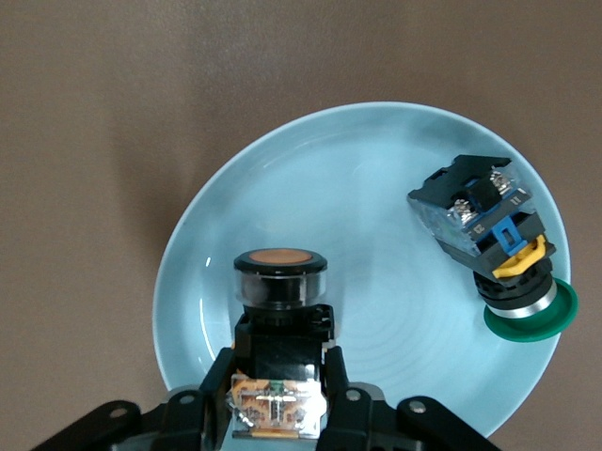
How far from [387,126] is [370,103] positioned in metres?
0.016

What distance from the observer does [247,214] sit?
0.156m

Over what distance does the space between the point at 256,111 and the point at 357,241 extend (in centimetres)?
7.2

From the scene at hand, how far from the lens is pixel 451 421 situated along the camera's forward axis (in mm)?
101

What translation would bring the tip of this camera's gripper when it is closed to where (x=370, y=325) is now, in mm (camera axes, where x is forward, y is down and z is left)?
(16, -15, -43)

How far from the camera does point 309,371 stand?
0.128m

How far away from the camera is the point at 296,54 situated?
0.145 meters

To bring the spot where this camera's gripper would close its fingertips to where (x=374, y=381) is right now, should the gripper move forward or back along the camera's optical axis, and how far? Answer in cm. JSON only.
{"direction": "forward", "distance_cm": 2.5}

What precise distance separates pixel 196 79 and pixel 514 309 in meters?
0.160

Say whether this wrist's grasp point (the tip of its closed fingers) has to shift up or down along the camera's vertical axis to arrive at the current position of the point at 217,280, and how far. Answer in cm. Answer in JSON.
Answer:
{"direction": "up", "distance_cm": 3.9}

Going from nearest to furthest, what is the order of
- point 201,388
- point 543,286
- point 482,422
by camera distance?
1. point 201,388
2. point 543,286
3. point 482,422

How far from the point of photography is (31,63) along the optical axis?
0.135 metres

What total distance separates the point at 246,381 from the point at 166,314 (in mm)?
49

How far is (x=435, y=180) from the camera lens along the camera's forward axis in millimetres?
150

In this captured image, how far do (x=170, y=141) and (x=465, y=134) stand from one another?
11.9 cm

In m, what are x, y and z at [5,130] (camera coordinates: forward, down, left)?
(0.140, -0.039, 0.116)

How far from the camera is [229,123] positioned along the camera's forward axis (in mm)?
149

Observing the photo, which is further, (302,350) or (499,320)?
(499,320)

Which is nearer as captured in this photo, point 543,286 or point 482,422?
point 543,286

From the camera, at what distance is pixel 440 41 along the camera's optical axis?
150 mm

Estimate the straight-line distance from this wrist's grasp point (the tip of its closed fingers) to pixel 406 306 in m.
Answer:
0.067

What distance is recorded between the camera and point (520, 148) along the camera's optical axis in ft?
0.548

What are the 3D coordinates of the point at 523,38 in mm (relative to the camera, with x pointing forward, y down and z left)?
(154, -81, -93)

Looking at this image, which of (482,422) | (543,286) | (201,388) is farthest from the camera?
(482,422)

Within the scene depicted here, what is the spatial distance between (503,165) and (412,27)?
68mm

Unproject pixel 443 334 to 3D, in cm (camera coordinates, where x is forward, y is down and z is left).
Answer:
(18.6, 5.4, -7.1)

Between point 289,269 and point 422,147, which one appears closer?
point 289,269
